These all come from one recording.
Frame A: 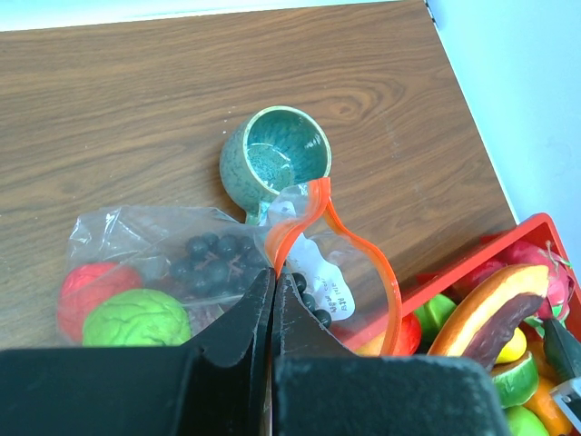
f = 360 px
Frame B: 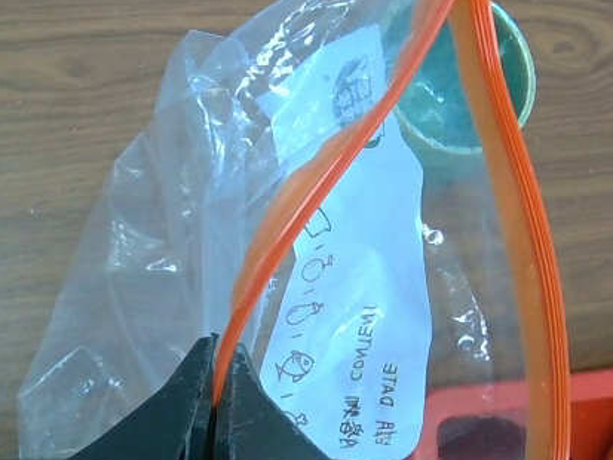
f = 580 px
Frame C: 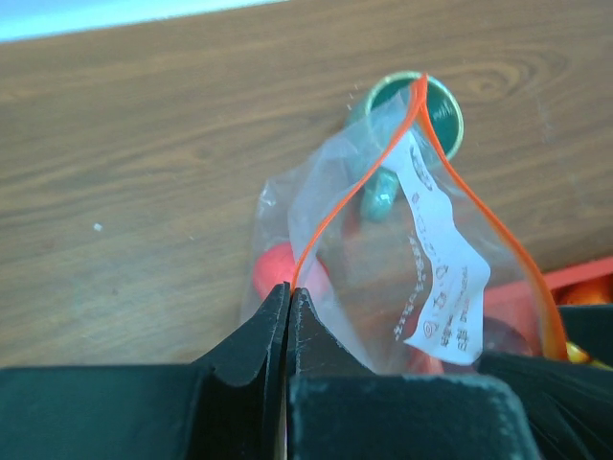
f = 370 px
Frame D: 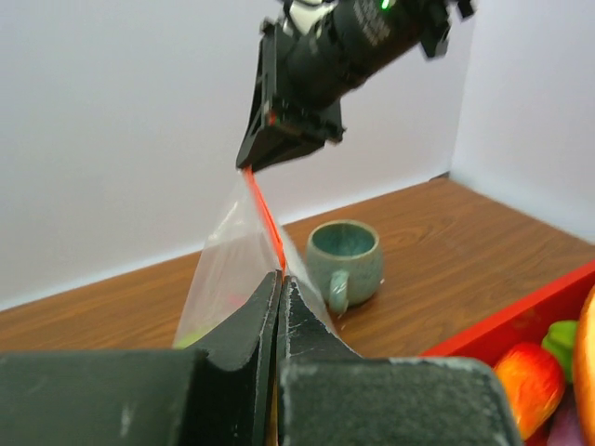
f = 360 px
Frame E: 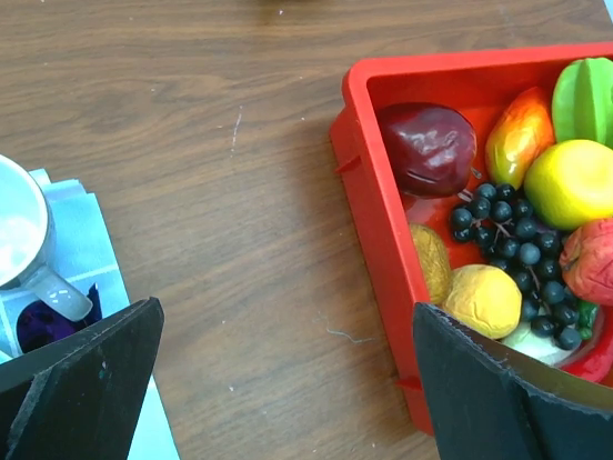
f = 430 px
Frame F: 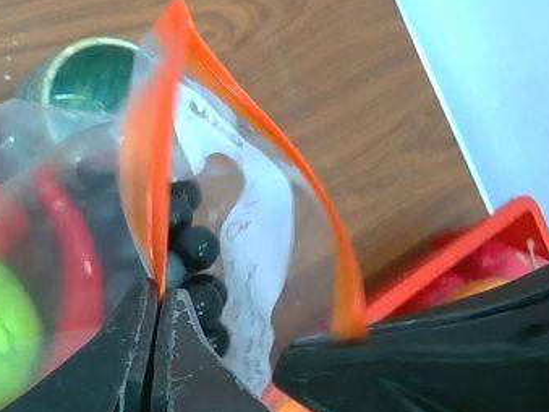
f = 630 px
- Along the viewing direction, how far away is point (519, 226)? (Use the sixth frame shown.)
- approx. 60.7 centimetres
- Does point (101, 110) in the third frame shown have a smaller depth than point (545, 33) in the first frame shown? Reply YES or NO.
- YES
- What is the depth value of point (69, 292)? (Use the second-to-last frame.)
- approx. 22.3 centimetres
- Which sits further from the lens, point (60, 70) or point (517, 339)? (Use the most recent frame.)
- point (60, 70)
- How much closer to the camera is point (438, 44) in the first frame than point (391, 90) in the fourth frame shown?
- 9.6 centimetres
